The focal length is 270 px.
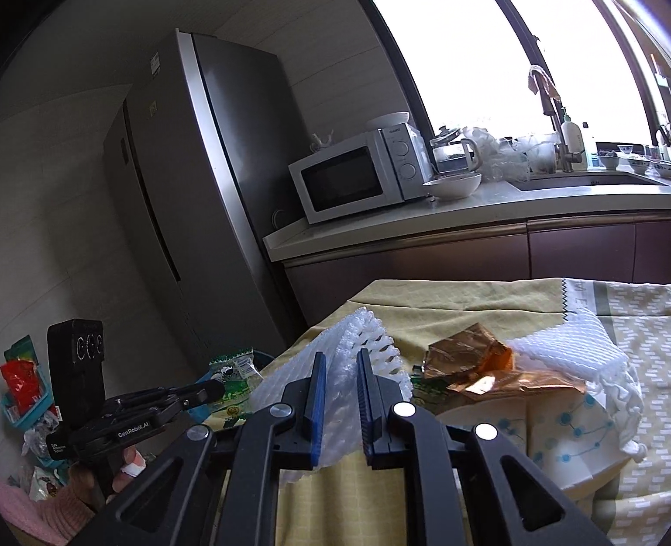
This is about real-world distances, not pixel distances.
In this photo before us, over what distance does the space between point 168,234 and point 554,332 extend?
1171 mm

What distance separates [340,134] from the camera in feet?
3.45

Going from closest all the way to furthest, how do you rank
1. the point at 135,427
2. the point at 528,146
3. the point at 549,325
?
the point at 135,427 → the point at 549,325 → the point at 528,146

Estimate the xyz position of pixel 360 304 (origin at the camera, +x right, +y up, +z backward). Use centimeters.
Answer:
(4.3, -5.4, -45.5)

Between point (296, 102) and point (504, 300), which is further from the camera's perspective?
point (296, 102)

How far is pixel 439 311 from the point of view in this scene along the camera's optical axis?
356 millimetres

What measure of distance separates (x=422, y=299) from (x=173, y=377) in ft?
5.01

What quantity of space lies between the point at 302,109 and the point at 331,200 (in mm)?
612

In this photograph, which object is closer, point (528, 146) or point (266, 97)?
point (528, 146)

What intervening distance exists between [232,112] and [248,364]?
0.89m

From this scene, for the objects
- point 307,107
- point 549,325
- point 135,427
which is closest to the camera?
point 135,427

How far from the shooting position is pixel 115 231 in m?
1.11

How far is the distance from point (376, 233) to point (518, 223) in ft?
1.15

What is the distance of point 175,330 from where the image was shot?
1279 millimetres

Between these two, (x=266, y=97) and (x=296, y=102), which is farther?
(x=296, y=102)

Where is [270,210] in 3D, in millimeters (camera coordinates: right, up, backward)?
(-226, 220, -895)

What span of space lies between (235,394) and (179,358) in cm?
148.1

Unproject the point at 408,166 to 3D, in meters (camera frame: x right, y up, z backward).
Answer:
(0.216, 0.323, -0.743)

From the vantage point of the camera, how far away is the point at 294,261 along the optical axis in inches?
32.15

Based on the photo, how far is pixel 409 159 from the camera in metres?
0.73

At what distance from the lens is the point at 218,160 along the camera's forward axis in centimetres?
71.8

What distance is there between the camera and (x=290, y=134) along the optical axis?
105.7 cm

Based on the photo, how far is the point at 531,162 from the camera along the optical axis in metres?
0.76
